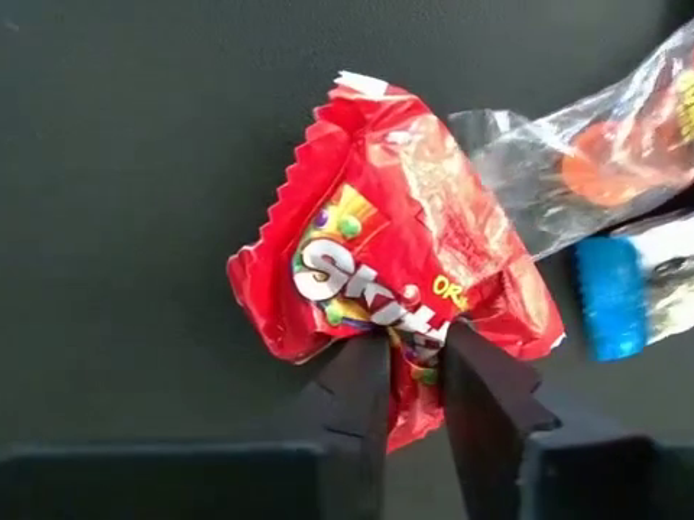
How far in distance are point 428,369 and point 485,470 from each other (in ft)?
0.067

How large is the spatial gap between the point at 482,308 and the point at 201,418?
68 mm

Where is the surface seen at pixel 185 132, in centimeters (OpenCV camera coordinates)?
(-3.2, -2.6, 9.5)

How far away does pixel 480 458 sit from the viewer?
3.02 inches

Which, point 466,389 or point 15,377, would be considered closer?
point 466,389

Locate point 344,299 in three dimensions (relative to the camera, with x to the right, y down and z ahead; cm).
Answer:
(0.0, 0.7, 8.5)

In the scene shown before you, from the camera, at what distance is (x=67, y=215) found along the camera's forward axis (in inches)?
3.81

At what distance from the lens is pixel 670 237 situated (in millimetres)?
99

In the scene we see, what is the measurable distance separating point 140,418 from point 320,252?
0.061m

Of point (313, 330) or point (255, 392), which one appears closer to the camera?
point (313, 330)

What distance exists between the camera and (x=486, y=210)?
83mm

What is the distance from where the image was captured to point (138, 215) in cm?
9.8

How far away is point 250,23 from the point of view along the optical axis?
0.091m

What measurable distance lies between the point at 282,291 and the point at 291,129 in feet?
0.110

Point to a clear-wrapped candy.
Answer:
[613,152]

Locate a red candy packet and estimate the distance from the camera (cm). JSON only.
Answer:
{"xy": [395, 289], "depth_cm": 8.2}

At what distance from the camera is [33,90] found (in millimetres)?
91

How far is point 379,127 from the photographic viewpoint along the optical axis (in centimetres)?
8.0
